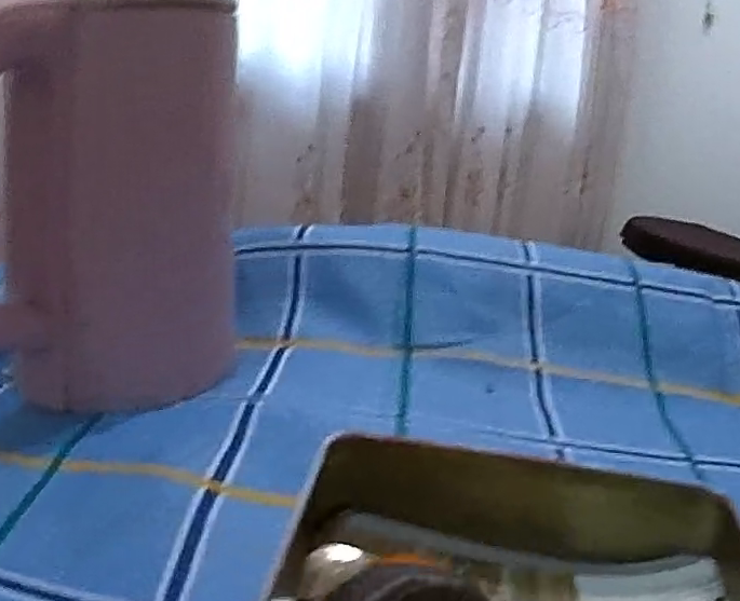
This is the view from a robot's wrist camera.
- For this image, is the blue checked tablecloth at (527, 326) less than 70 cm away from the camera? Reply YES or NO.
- YES
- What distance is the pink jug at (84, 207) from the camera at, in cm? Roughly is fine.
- about 29 cm
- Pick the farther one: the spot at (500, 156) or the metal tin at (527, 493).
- the spot at (500, 156)
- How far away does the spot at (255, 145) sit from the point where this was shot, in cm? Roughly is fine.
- about 121 cm
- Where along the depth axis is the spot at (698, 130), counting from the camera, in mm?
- about 2303 mm
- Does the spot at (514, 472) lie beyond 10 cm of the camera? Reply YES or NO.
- YES
